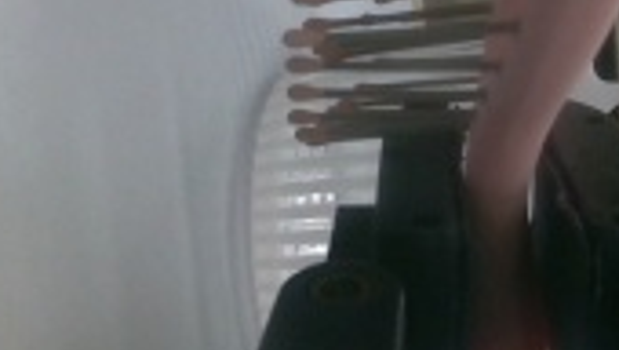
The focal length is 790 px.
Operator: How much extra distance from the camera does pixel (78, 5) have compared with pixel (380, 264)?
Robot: 0.100m
